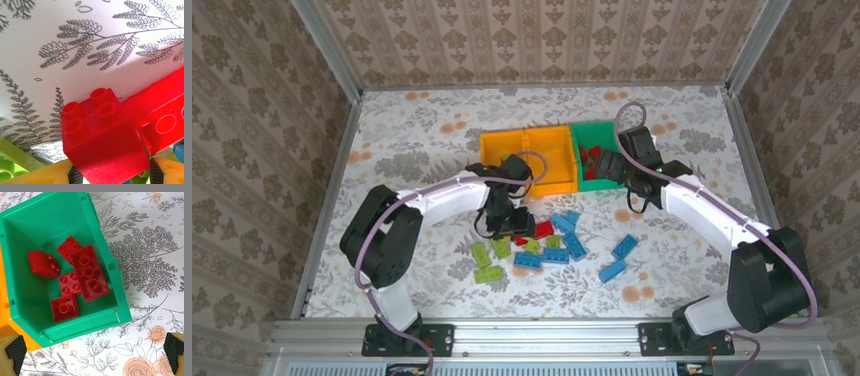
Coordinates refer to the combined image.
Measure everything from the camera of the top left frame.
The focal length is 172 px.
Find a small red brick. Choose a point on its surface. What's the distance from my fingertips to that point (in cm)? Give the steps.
Where the fingertips would meet: at (115, 165), depth ≈ 9.4 cm
Small red brick: at (102, 146), depth ≈ 7.7 cm
Ahead = object depth - fingertip depth = 7.7 - 9.4 = -1.7 cm
Right of the fingertips ≈ -0.6 cm
Down from the fingertips ≈ -1.4 cm
Distance = √(ahead² + right² + down²) = √((-1.7)² + (-0.6)² + (-1.4)²) = 2.3 cm
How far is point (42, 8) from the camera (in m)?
0.07
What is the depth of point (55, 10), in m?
0.07
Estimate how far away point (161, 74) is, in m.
0.10
